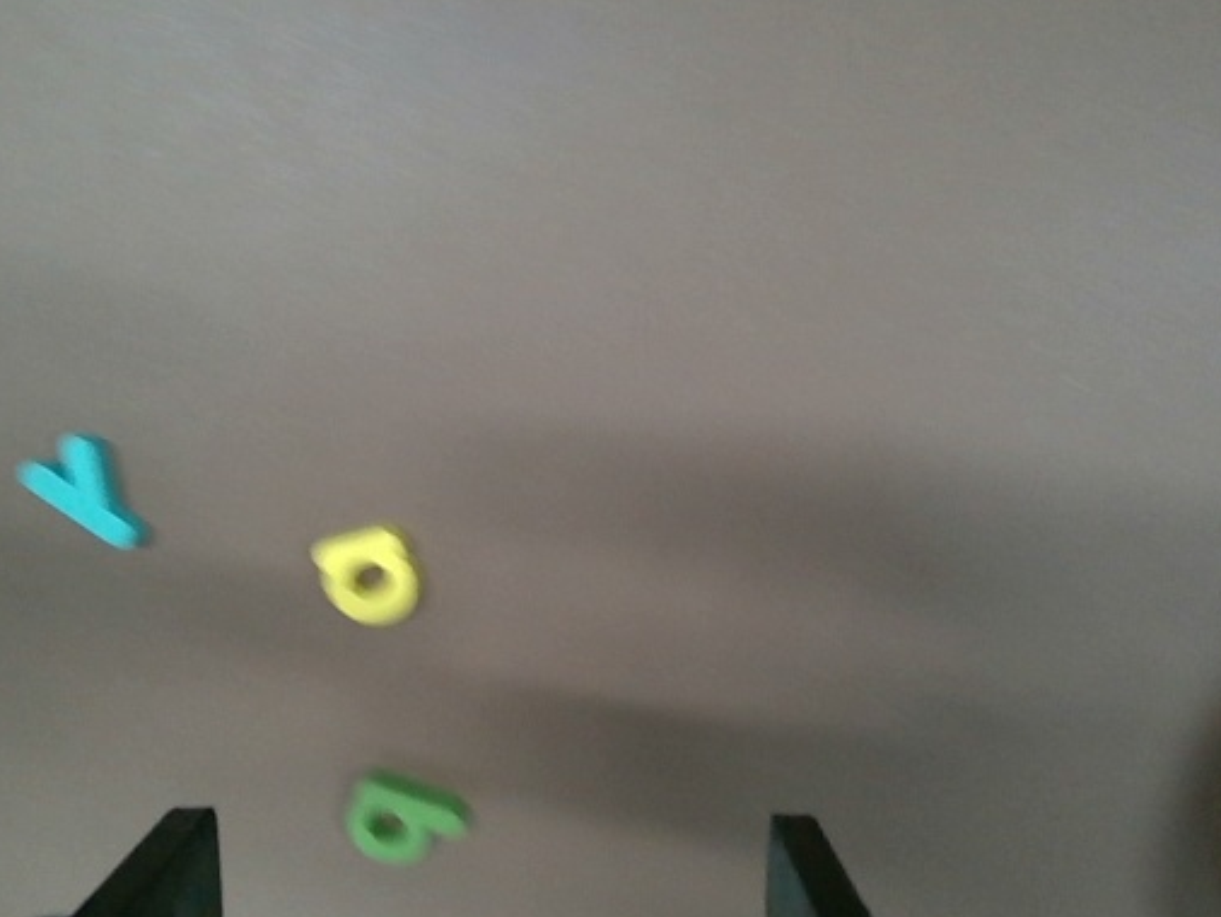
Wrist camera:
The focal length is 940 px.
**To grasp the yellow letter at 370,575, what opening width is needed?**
2.7 cm

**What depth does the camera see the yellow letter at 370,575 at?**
26.7 cm

